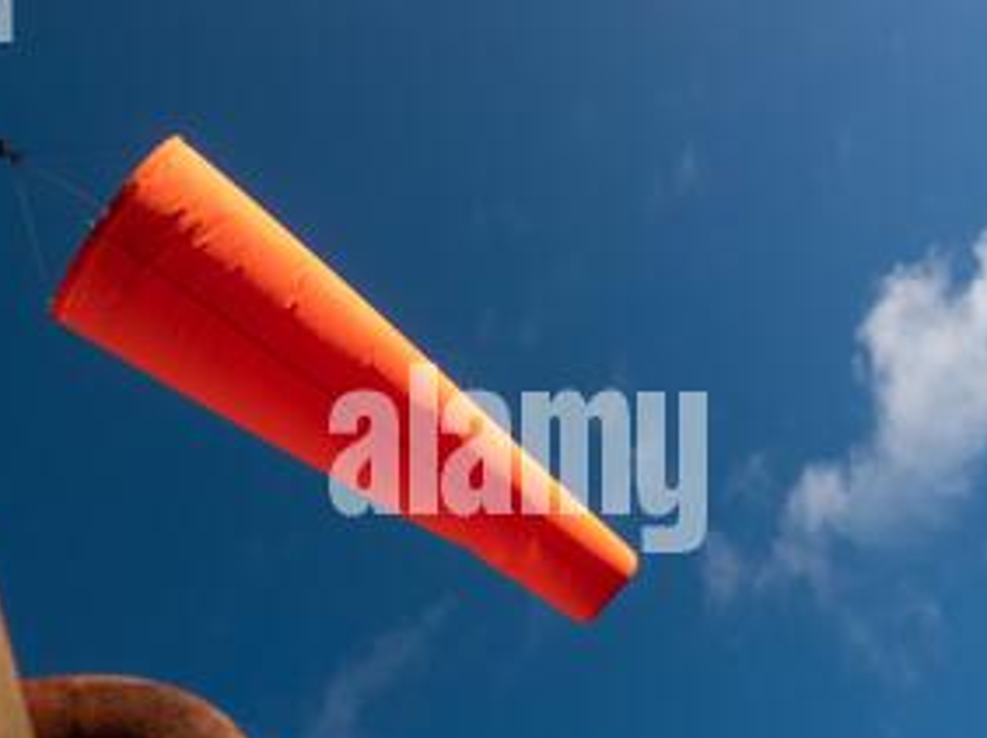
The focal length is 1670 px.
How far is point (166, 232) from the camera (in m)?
3.175
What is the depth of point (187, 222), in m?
3.168
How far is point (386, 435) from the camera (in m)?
3.355
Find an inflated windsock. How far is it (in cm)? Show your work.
Position in the image: (320, 372)
Endpoints: (103, 218), (621, 589)
Apparent size = √((621 - 103)² + (589 - 218)²) = 637 px
Real size ≈ 125.0 cm
Depth = focal length × real size / apparent size = 1670 × 125.0 / 637 = 327.7 cm
